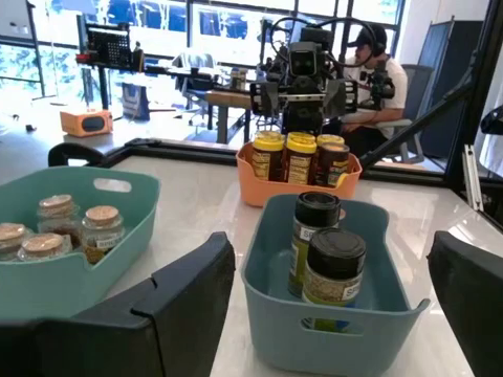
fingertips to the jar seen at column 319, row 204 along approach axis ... 21.9 cm
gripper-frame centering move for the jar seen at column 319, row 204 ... 0.8 cm right; 7.3 cm down
